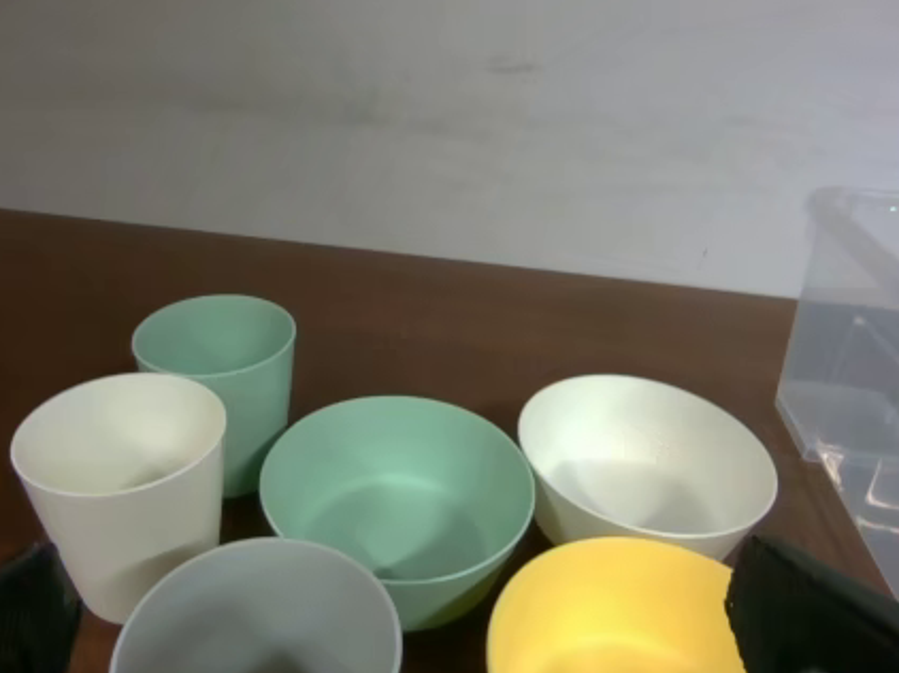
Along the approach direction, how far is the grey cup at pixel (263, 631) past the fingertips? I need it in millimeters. ~90 mm
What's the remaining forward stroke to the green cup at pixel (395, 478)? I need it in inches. ~8.8 in
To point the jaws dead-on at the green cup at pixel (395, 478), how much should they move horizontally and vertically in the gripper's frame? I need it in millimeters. left 7 mm / down 158 mm
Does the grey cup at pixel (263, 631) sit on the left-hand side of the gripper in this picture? yes
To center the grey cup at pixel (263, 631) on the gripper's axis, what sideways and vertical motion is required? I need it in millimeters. left 48 mm / down 116 mm
